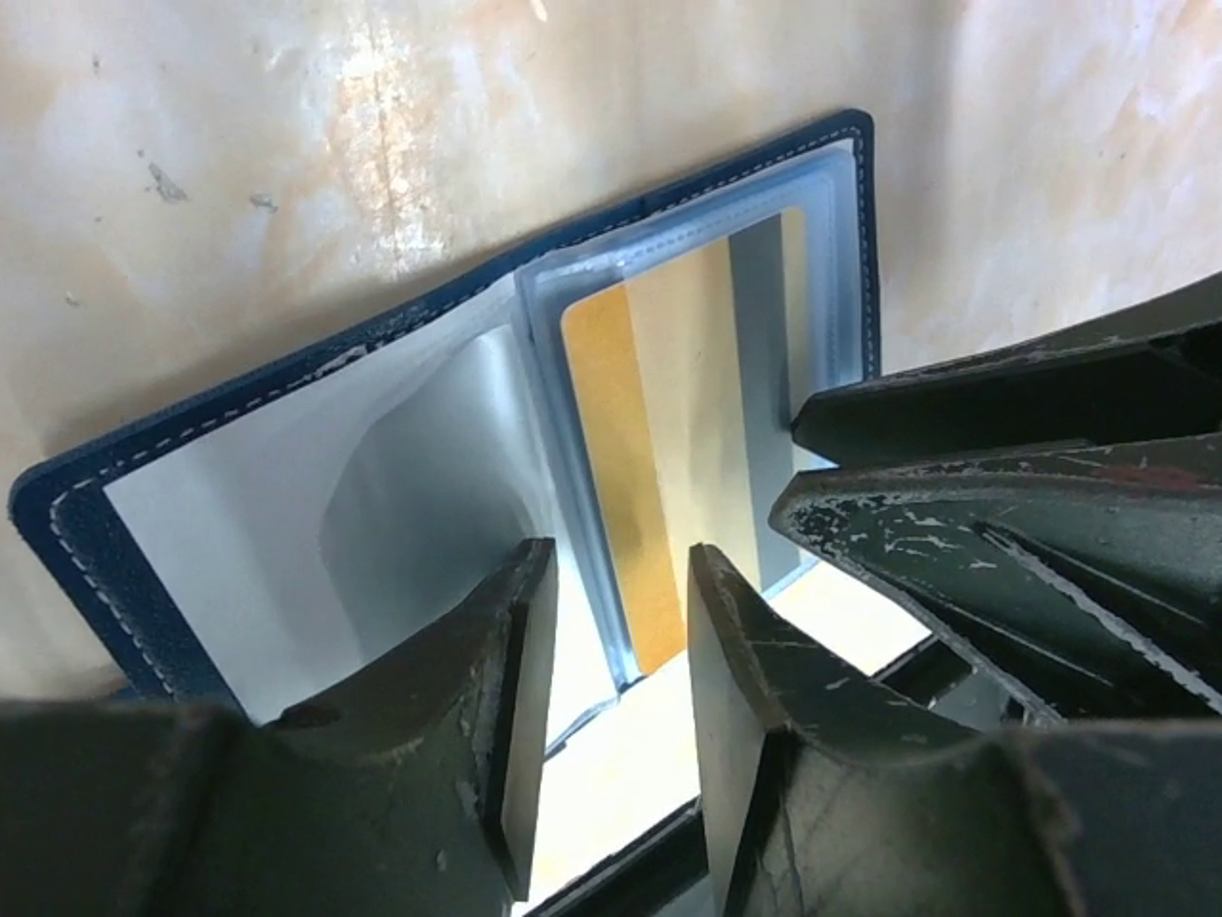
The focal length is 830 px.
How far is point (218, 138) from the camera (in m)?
0.103
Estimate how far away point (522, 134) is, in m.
0.126
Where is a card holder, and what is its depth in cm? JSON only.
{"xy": [283, 520], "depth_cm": 12.4}
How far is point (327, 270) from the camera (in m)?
0.116
